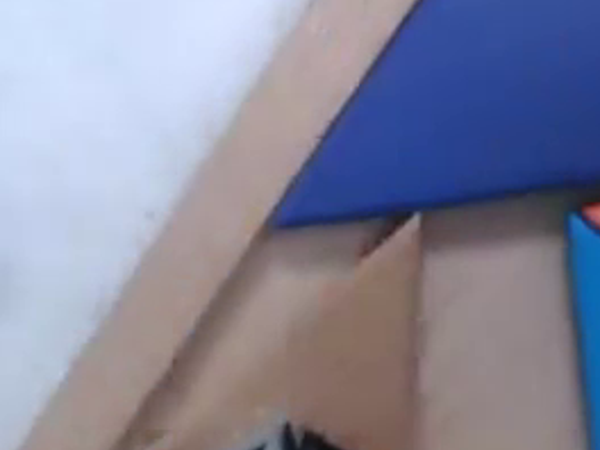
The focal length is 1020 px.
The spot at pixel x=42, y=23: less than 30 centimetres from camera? yes
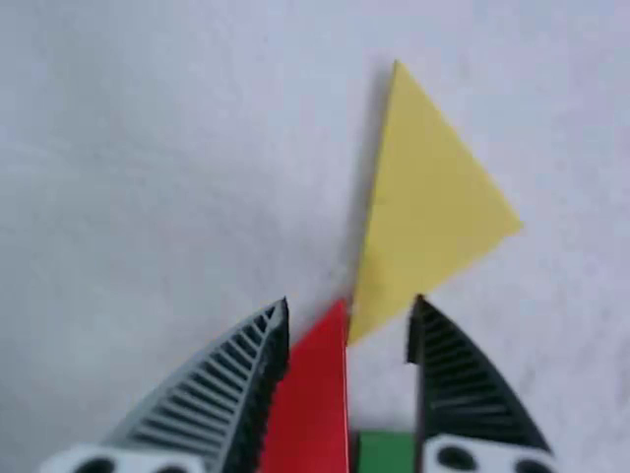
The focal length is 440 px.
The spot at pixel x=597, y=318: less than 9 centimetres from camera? no
